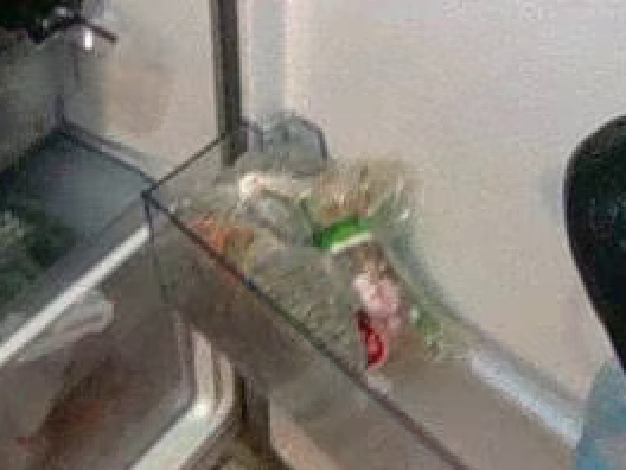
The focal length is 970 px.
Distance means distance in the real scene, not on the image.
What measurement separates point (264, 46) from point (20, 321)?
24.3cm

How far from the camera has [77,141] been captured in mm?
757

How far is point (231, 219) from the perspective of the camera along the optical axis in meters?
0.541

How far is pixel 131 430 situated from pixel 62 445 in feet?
0.293

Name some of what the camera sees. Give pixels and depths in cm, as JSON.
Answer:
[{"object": "fridge door shelf", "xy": [406, 383], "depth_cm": 54.8}]

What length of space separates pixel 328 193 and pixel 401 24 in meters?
0.105

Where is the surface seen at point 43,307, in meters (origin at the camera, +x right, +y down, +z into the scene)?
(-0.179, 0.048, 0.640)

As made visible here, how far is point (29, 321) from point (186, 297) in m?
0.119

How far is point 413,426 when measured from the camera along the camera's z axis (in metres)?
0.483

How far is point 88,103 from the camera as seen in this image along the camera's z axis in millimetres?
727

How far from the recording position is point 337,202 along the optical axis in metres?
0.549

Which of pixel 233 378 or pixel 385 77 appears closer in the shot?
pixel 385 77

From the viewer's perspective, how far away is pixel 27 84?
693 millimetres

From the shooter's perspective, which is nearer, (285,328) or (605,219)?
(605,219)

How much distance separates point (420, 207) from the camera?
565mm

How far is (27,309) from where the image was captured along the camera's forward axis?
2.106ft

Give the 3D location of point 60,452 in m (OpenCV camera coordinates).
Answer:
(-0.192, 0.163, 0.741)
